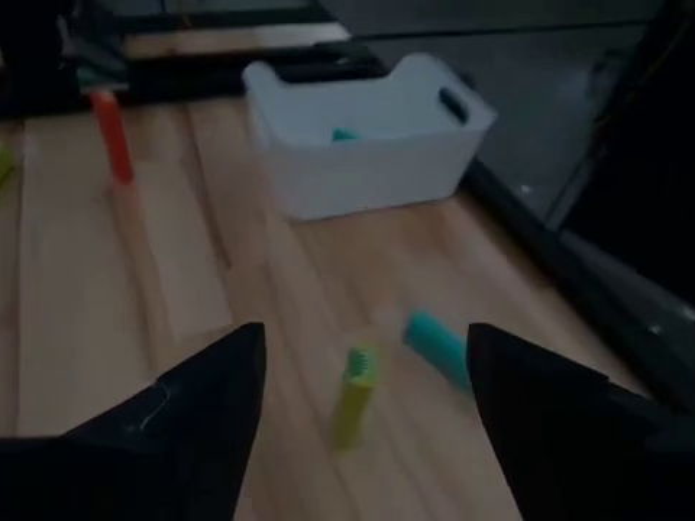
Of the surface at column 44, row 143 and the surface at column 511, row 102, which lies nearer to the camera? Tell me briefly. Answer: The surface at column 44, row 143, it seems.
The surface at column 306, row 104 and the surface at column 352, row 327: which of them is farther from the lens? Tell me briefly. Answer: Farther: the surface at column 306, row 104
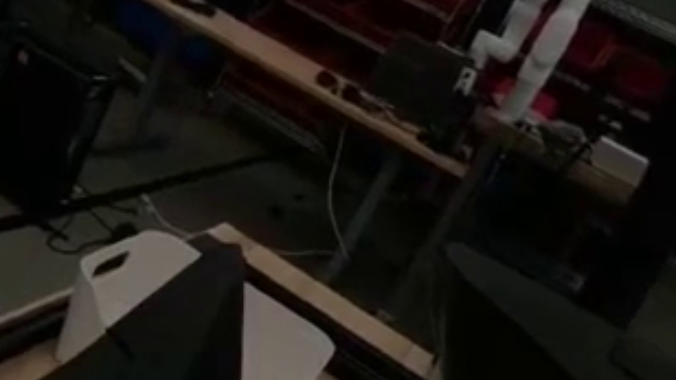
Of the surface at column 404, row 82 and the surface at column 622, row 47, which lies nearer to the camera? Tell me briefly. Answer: The surface at column 404, row 82, it seems.
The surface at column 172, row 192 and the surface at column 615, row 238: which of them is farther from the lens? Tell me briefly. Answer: Farther: the surface at column 172, row 192
